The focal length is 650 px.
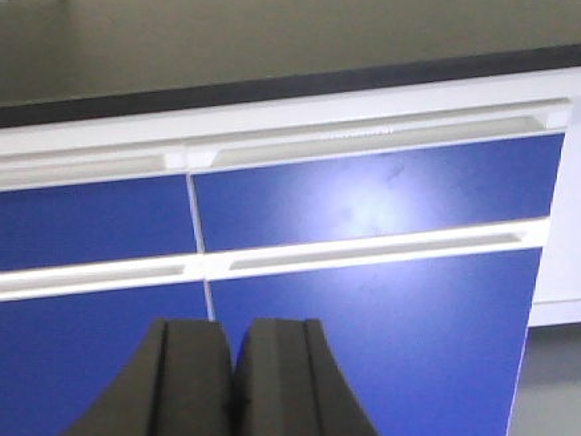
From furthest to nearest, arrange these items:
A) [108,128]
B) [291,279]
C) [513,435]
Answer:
[513,435]
[291,279]
[108,128]

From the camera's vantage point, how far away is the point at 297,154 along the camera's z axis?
0.645m

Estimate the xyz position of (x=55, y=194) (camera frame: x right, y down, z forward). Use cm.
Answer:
(-23.1, -2.3, 63.2)

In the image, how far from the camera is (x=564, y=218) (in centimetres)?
135.3

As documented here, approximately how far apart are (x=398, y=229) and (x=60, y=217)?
1.165 ft

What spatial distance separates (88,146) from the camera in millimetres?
593

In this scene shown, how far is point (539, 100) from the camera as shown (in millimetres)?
646

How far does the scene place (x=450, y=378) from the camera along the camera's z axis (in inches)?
33.10

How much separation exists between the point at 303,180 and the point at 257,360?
56.5cm

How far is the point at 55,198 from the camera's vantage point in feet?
2.079

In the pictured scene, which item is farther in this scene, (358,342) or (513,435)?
(513,435)

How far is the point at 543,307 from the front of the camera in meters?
1.464

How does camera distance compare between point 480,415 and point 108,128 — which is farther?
point 480,415

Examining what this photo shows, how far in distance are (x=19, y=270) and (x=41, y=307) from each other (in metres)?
0.048

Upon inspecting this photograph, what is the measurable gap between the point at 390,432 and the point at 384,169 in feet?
1.295

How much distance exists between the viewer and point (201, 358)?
0.344 ft

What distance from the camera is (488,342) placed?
0.817 m

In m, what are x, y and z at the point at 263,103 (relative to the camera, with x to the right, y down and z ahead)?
(-0.024, -0.104, 0.587)

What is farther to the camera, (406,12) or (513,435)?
(513,435)

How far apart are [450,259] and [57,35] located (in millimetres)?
502

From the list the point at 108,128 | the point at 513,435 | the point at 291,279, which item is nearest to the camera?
the point at 108,128

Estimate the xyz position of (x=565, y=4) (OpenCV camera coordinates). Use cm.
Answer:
(26.9, -21.0, 66.8)
